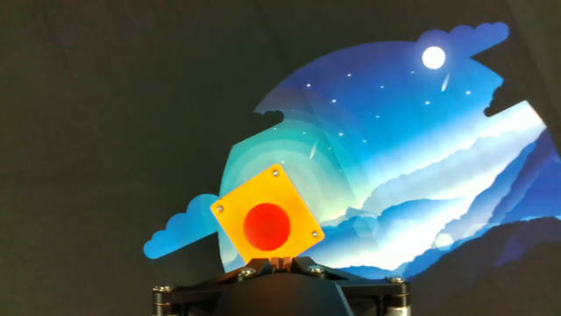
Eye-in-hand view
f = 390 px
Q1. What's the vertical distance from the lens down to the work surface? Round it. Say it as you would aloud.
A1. Forty centimetres

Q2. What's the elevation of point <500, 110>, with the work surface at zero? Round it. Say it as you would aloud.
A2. Zero centimetres

